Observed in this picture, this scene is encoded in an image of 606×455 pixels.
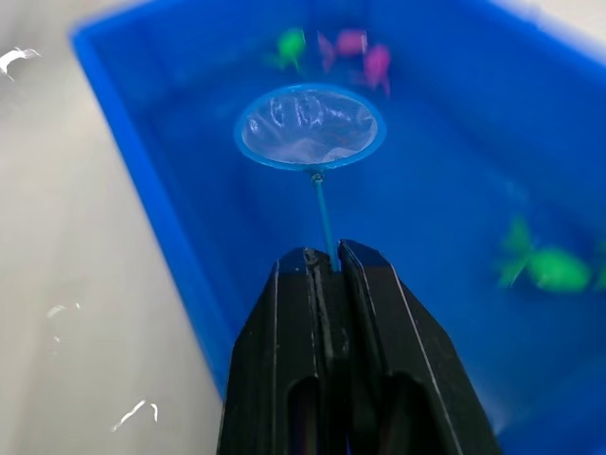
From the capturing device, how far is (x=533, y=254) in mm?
171

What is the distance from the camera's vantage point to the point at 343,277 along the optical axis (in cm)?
7.7

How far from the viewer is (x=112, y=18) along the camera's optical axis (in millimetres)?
214

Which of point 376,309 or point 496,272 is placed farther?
point 496,272

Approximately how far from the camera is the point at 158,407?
0.576 feet

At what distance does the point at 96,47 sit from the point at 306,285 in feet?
0.72

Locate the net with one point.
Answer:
(310, 125)

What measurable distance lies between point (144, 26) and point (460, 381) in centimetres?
24.6

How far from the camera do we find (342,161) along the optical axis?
18.5 centimetres

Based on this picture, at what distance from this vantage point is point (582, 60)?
0.515ft

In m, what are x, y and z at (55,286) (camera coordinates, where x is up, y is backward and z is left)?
(-0.037, -0.218, 0.148)

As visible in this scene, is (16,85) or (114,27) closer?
(114,27)

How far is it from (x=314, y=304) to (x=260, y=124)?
0.481ft

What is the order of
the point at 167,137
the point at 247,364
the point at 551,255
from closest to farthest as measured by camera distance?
the point at 247,364, the point at 551,255, the point at 167,137

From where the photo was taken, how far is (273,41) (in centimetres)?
25.7

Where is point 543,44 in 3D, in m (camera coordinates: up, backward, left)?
(0.082, -0.167, -0.109)

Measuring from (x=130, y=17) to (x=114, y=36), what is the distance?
15 mm

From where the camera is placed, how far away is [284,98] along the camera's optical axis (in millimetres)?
203
